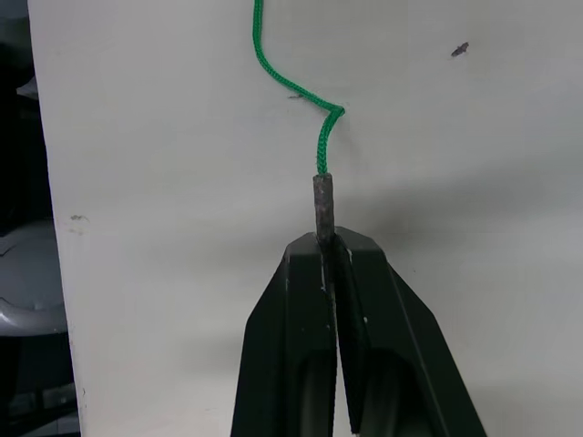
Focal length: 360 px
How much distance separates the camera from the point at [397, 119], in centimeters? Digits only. 13.1
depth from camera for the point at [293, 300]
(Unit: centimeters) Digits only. 6.6
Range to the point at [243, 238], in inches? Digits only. 5.2
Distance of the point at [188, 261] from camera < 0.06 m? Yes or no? No.
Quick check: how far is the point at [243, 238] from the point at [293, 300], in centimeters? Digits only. 7.0
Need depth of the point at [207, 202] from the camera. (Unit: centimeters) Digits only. 13.7
